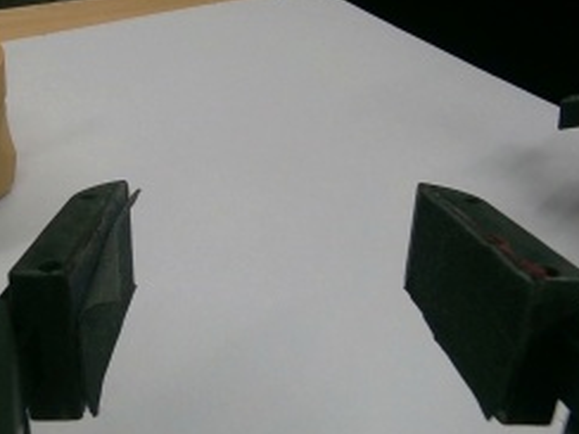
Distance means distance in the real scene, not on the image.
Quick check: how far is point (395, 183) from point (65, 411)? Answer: 33 centimeters
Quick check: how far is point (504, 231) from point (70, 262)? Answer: 7 centimeters
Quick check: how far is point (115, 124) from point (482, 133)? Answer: 32 centimeters
